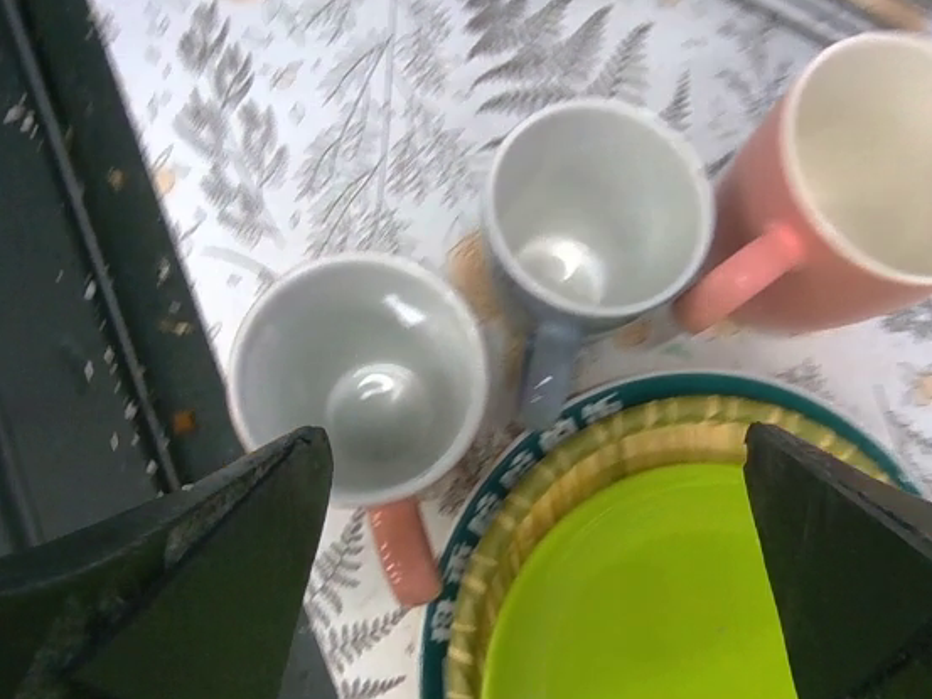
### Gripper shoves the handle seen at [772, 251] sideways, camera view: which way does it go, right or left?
right

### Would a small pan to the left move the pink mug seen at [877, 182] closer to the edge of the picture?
yes

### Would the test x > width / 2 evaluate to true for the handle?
yes

